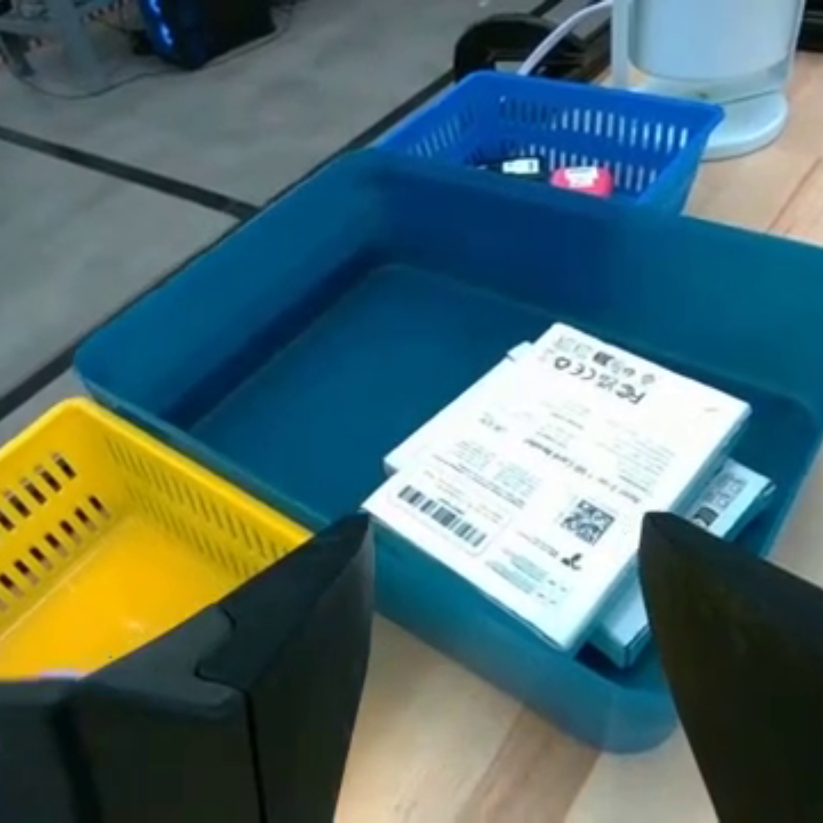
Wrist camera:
If the gripper were to line up with the big blue bin @ (332, 323), would it shift left or right? Answer: Left
Is the yellow basket @ (88, 538) less than 500 millimetres away from the gripper tips or not? Answer: Yes
gripper axis vs the small blue basket @ (510, 115): inside 40 millimetres? Answer: No
tcp to the big blue bin @ (332, 323) along the approach axis, how far
In millimeters, please. Answer: 272 millimetres
